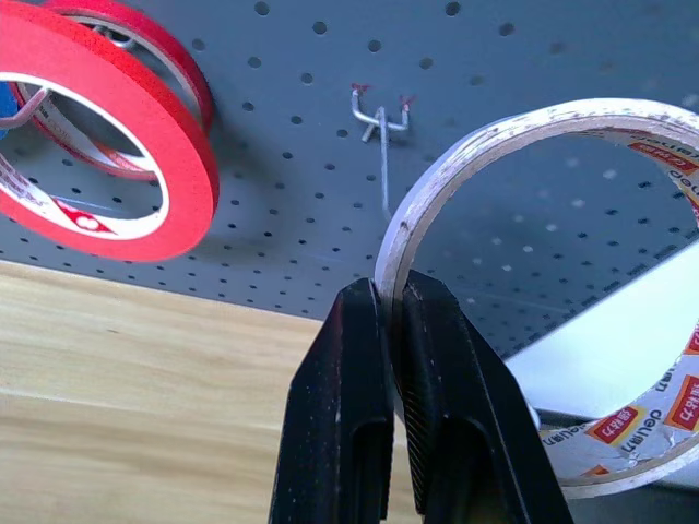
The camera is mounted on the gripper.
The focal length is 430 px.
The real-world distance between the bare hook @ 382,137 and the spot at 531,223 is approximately 0.128m.
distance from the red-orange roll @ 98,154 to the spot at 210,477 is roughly 0.235m
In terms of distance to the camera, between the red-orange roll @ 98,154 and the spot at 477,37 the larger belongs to the red-orange roll @ 98,154.
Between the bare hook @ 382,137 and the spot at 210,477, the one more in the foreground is the bare hook @ 382,137.
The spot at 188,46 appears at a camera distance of 0.195m.
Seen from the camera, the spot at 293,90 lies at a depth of 0.215m.
